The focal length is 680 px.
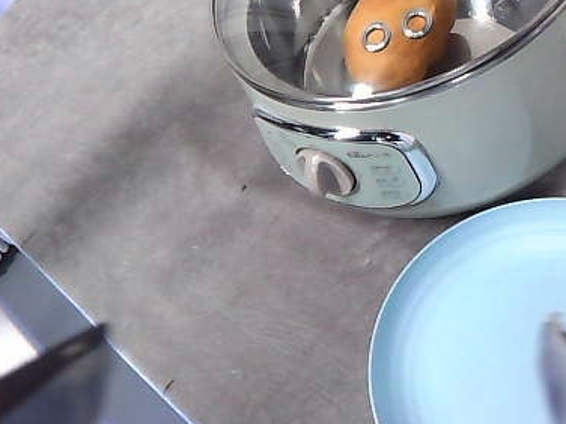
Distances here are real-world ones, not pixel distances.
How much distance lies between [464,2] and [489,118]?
0.590 feet

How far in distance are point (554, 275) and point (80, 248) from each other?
1.240 feet

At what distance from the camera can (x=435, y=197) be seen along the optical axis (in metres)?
0.404

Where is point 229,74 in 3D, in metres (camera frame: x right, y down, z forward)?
(-0.048, -0.124, 0.616)

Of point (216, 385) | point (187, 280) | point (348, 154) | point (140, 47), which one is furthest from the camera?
point (140, 47)

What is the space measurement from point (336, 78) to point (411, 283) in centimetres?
15.8

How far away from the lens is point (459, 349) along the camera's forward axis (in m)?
0.399

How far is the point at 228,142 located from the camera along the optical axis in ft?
1.881

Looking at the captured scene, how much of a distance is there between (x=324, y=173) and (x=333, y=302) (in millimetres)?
102

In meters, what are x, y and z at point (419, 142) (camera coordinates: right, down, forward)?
(0.074, -0.038, 0.364)

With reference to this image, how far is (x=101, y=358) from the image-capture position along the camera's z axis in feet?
0.416

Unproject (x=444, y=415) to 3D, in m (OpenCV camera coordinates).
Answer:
(0.092, 0.117, 0.383)

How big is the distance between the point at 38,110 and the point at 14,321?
235 mm

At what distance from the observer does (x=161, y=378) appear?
48.2 cm

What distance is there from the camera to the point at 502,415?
37.1 centimetres

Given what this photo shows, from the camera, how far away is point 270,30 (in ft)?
1.533

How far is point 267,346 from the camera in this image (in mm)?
460

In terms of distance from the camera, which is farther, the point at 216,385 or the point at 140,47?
the point at 140,47

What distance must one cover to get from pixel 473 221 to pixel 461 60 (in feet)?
0.410

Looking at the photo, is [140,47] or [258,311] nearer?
[258,311]

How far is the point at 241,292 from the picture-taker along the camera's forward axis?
0.491 m

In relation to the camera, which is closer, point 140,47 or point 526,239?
point 526,239

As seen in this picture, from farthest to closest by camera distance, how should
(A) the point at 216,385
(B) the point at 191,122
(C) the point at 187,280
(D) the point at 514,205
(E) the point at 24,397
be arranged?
(B) the point at 191,122 > (C) the point at 187,280 > (A) the point at 216,385 > (D) the point at 514,205 > (E) the point at 24,397
